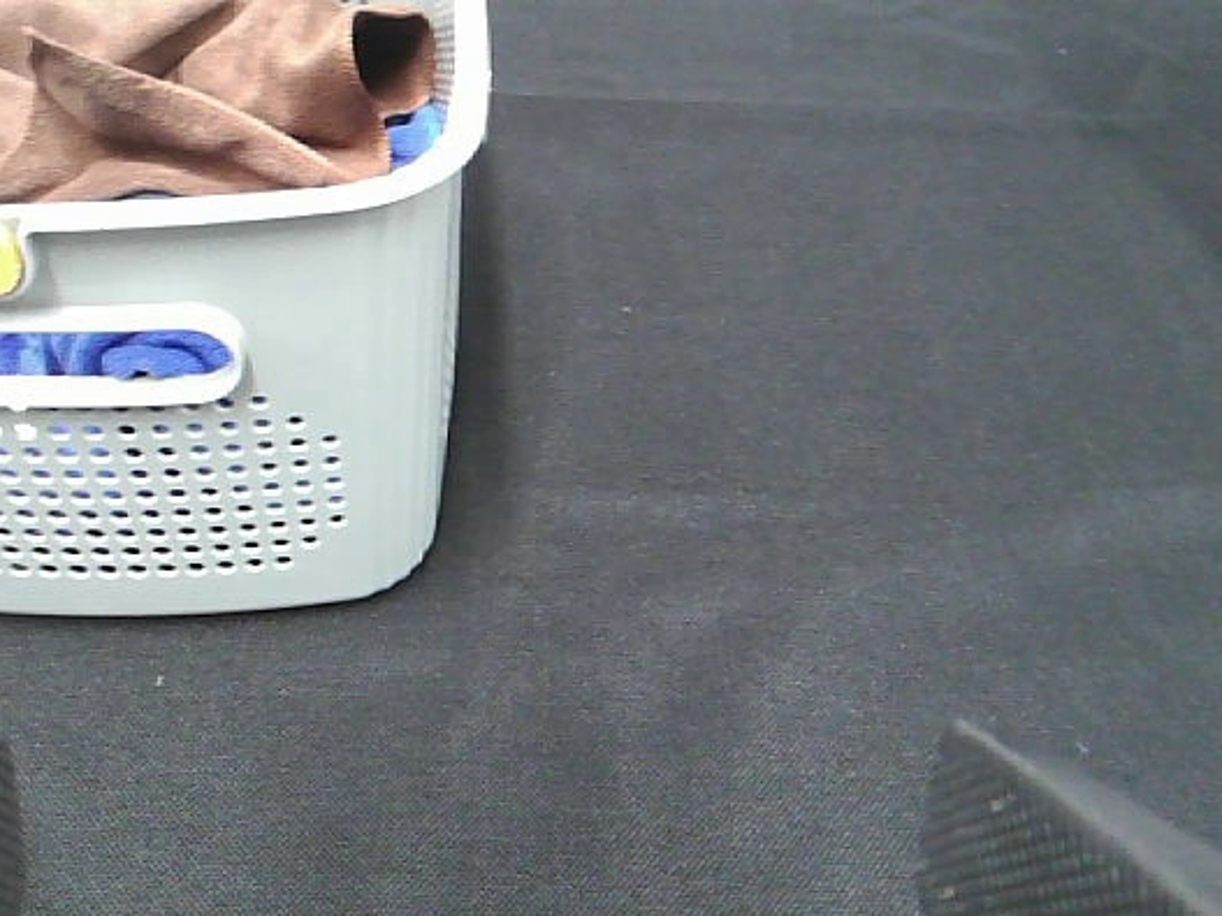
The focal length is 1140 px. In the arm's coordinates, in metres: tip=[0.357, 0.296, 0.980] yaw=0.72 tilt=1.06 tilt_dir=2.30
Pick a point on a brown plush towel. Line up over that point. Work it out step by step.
Brown plush towel: pixel (135, 105)
Spot straight below the gripper: below the picture
Error right in the picture ~ -0.127 m
Error up in the picture ~ 0.345 m
Picture right, in the arm's axes = (cos(yaw), sin(yaw)) = (cos(0.72), sin(0.72)) = (0.752, 0.659)
Picture up, in the arm's axes = (-sin(yaw), cos(yaw)) = (-0.659, 0.752)
Move = error right * picture right + error up * picture up = -0.127 * (0.752, 0.659) + 0.345 * (-0.659, 0.752) = (-0.323, 0.176) m
Target = tip + move = (0.357, 0.296) + (-0.323, 0.176) = (0.034, 0.472) m
Distance to move = sqrt((-0.323)**2 + 0.176**2) = 0.368 m
Lined up to begin with (within 0.02 m)? 0.368 >= 0.02, so no
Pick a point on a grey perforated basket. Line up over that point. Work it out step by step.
Grey perforated basket: pixel (135, 499)
Spot straight below the gripper: below the picture
Error right in the picture ~ -0.108 m
Error up in the picture ~ 0.188 m
Picture right, in the arm's axes = (cos(yaw), sin(yaw)) = (cos(0.72), sin(0.72)) = (0.752, 0.659)
Picture up, in the arm's axes = (-sin(yaw), cos(yaw)) = (-0.659, 0.752)
Move = error right * picture right + error up * picture up = -0.108 * (0.752, 0.659) + 0.188 * (-0.659, 0.752) = (-0.205, 0.070) m
Target = tip + move = (0.357, 0.296) + (-0.205, 0.070) = (0.152, 0.366) m
Distance to move = sqrt((-0.205)**2 + 0.070**2) = 0.217 m
Lined up to begin with (within 0.02 m)? 0.217 >= 0.02, so no
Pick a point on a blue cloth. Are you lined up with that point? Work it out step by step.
Blue cloth: pixel (84, 355)
Spot straight below the gripper: below the picture
Error right in the picture ~ -0.109 m
Error up in the picture ~ 0.189 m
Picture right, in the arm's axes = (cos(yaw), sin(yaw)) = (cos(0.72), sin(0.72)) = (0.752, 0.659)
Picture up, in the arm's axes = (-sin(yaw), cos(yaw)) = (-0.659, 0.752)
Move = error right * picture right + error up * picture up = -0.109 * (0.752, 0.659) + 0.189 * (-0.659, 0.752) = (-0.207, 0.070) m
Target = tip + move = (0.357, 0.296) + (-0.207, 0.070) = (0.150, 0.366) m
Distance to move = sqrt((-0.207)**2 + 0.070**2) = 0.219 m
Lined up (within 0.02 m)? 0.219 >= 0.02, so no
